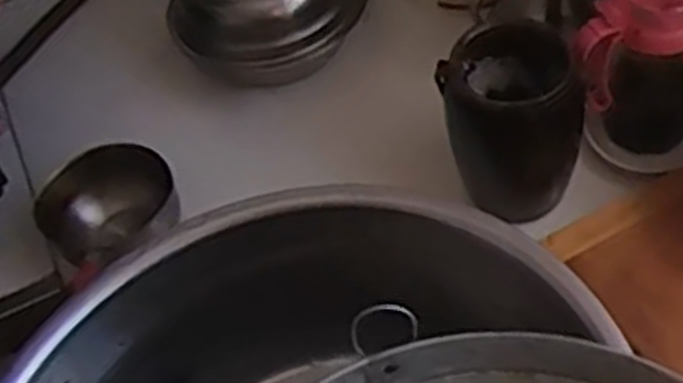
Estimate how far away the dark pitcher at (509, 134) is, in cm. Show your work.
Opposite edges: (512, 20), (512, 224)
True size ≈ 16.5 cm
Size in pixels = 224 - 20 = 204 px
Focal length ≈ 930 px
Depth = focal length · true size / size in pixels = 930 · 16.5 / 204 = 75.2 cm
